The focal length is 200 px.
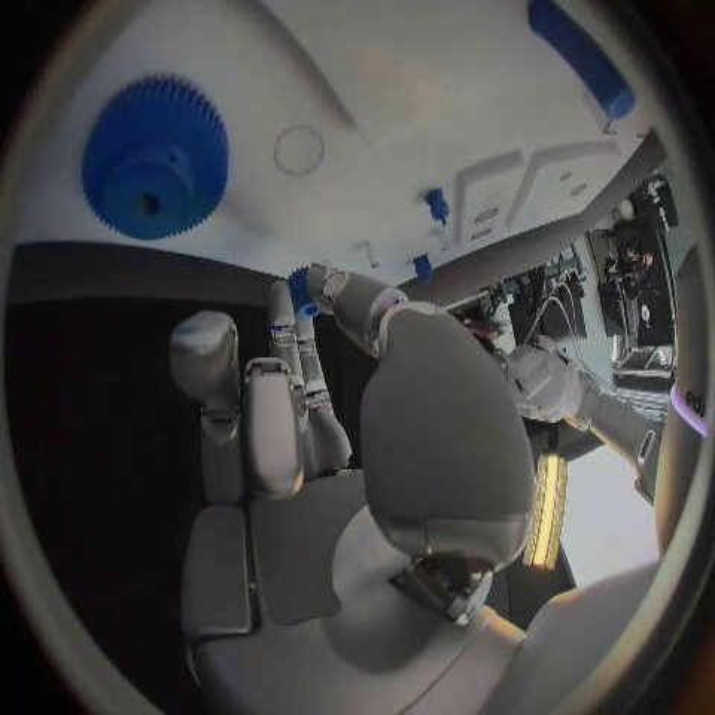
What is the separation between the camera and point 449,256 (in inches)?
9.64

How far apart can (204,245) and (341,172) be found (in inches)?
3.50

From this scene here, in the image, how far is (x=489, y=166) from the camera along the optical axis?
9.4 cm

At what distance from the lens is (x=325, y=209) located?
114mm

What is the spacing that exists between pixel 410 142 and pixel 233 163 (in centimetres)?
8.6

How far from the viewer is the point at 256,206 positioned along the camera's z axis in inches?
3.58

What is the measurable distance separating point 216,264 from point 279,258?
49 millimetres

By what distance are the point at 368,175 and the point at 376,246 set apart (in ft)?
0.27

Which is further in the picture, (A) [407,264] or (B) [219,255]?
(A) [407,264]

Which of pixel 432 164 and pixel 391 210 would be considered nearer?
pixel 432 164

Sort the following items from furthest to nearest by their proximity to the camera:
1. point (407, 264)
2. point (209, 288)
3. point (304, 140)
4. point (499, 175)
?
1. point (407, 264)
2. point (209, 288)
3. point (499, 175)
4. point (304, 140)

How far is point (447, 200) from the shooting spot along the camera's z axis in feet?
0.43

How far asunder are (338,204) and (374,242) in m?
0.06

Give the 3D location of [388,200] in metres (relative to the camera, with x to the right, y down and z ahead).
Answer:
(0.025, -0.086, 0.121)

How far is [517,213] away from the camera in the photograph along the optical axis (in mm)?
150

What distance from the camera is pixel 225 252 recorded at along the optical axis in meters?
0.11

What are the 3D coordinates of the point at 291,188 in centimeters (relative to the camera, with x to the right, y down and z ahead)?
(-3.2, -7.2, 9.0)

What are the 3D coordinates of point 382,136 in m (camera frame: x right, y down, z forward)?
(0.015, -0.085, 0.074)

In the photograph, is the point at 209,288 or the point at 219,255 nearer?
the point at 219,255

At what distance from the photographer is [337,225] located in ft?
0.44

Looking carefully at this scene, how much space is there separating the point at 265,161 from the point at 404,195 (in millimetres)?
92

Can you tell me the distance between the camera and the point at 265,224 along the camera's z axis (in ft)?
0.35

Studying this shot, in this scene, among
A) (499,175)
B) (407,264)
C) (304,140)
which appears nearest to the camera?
(304,140)
